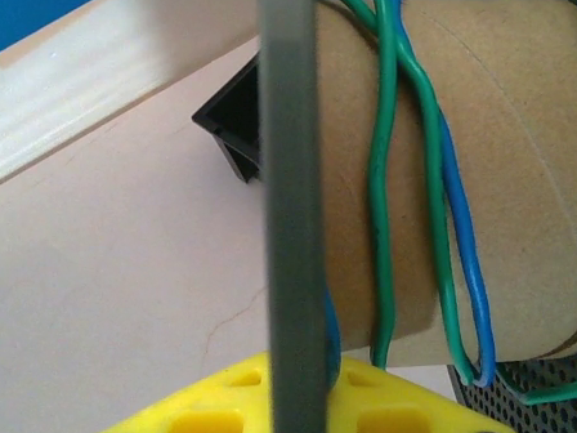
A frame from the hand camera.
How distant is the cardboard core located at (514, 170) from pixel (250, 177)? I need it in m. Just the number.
0.398
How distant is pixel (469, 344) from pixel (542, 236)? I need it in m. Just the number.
0.027
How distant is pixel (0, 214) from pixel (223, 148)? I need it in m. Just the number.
0.284
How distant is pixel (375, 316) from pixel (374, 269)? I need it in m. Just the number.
0.009
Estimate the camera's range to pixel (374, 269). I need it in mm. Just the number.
97
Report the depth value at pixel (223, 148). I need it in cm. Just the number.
44.3
